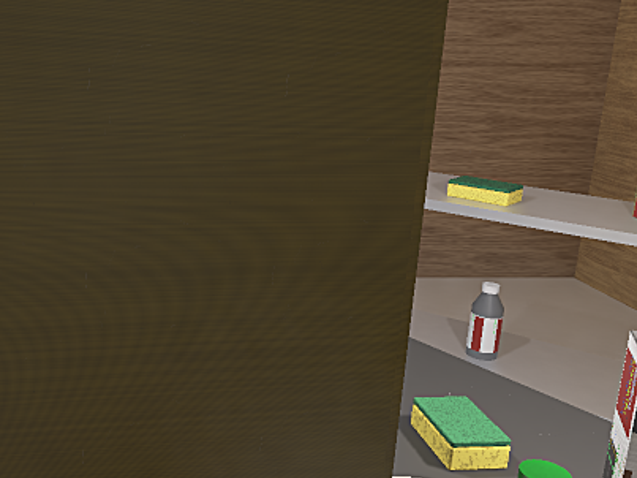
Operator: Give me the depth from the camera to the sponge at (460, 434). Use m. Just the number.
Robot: 0.777
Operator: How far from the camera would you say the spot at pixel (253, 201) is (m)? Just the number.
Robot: 0.330
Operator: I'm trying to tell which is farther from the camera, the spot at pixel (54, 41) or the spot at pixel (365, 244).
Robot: spot at pixel (365, 244)
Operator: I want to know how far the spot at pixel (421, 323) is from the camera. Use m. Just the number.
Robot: 1.701
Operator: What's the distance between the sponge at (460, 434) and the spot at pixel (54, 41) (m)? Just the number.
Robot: 0.600
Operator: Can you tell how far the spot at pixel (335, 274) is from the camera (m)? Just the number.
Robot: 0.353
